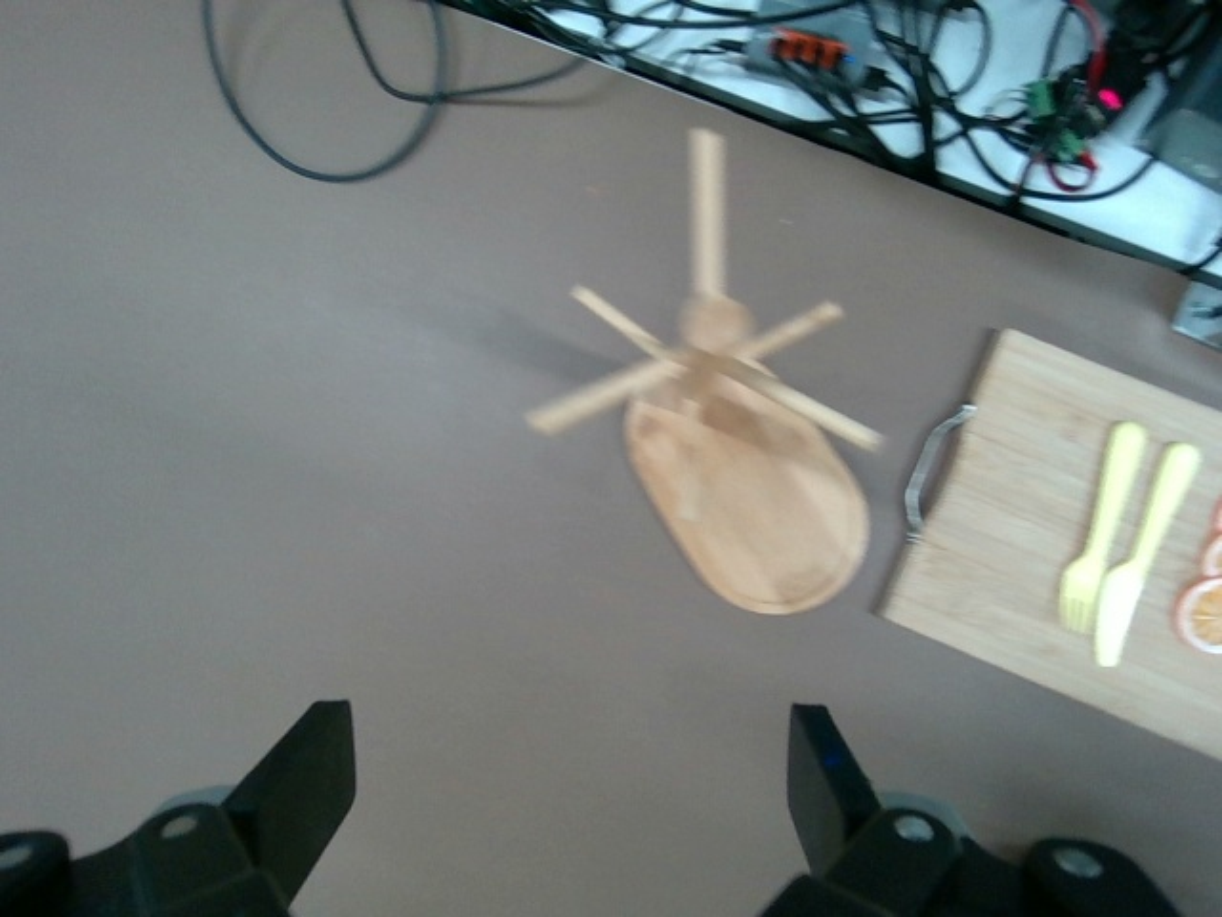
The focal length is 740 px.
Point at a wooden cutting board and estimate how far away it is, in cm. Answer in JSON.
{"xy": [978, 583], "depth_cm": 55.3}
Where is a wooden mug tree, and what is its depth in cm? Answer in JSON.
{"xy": [749, 486], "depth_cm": 57.0}
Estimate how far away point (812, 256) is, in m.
0.582
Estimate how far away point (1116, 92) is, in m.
0.547
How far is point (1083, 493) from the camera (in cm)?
54.9
